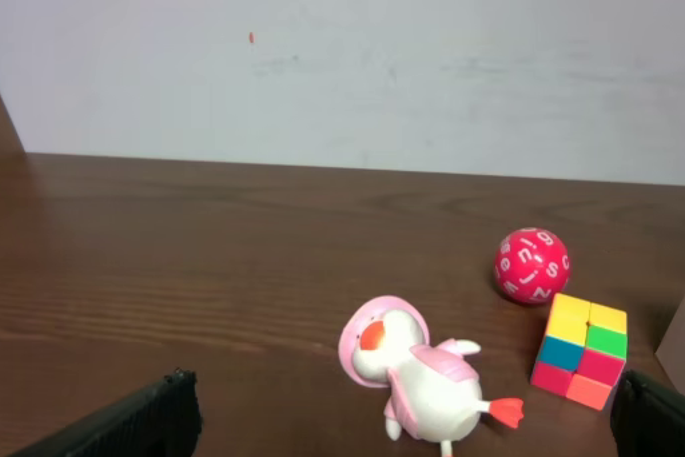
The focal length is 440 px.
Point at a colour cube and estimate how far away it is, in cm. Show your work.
Location: (578, 366)
Edges: (569, 398), (596, 305)
Size in pixels = sqrt((596 - 569)**2 + (398 - 305)**2) = 97 px
Physical size ~ 6.6 cm
Distance = focal length * physical size / size in pixels = 440 * 6.6 / 97 = 29.9 cm
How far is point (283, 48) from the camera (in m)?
0.521
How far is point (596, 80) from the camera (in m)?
0.536
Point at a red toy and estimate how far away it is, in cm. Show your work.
Location: (532, 262)
Edges: (494, 265), (569, 265)
Size in pixels = 569 - 494 = 75 px
Physical size ~ 5.9 cm
Distance = focal length * physical size / size in pixels = 440 * 5.9 / 75 = 34.6 cm
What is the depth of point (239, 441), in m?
0.259
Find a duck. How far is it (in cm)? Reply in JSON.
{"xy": [437, 406], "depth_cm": 24.0}
